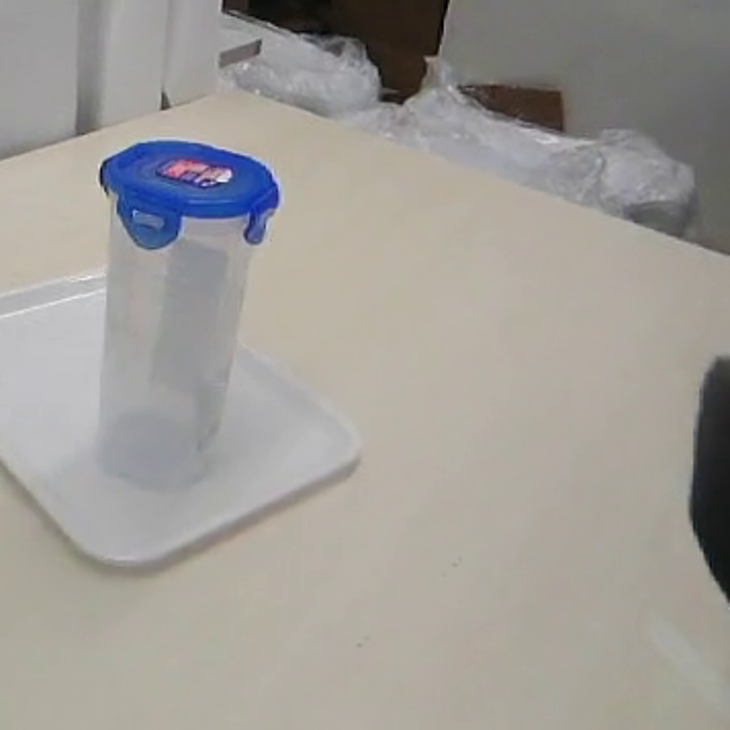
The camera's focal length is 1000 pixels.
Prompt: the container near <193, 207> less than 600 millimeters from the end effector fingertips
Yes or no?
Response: Yes.

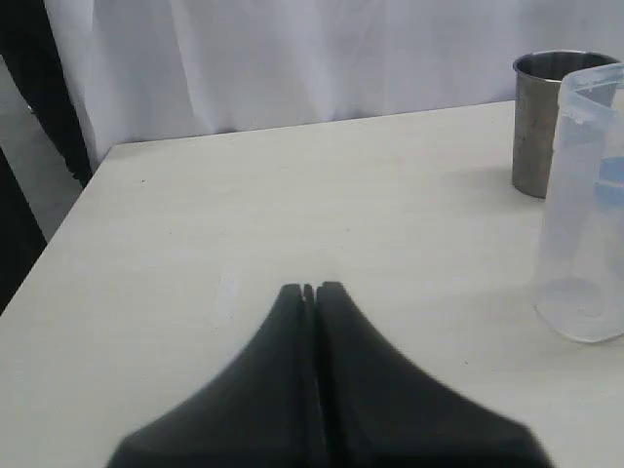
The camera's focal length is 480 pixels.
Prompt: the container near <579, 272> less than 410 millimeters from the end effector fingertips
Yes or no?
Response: Yes.

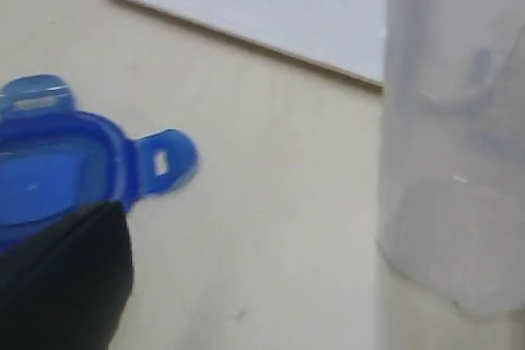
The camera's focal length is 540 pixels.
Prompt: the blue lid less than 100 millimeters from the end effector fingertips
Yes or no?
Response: No.

